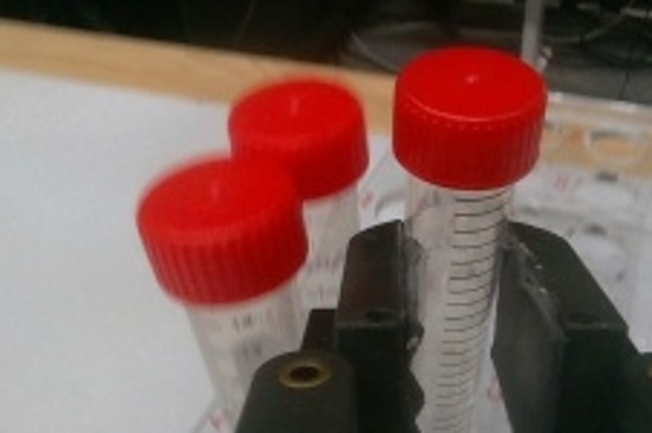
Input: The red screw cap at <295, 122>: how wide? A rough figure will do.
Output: 2 cm
